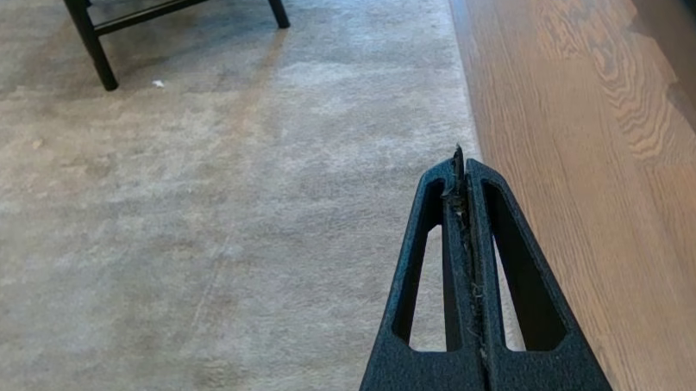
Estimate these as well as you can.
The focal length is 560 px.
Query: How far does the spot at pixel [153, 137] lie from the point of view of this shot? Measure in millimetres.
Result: 1152 mm
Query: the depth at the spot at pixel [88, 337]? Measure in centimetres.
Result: 88.4 cm
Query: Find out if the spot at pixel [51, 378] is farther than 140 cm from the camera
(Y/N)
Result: N
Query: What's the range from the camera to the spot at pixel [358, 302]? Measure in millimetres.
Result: 849 mm
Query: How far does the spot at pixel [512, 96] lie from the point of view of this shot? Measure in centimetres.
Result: 109.7 cm
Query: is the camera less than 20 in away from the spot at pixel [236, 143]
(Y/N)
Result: N
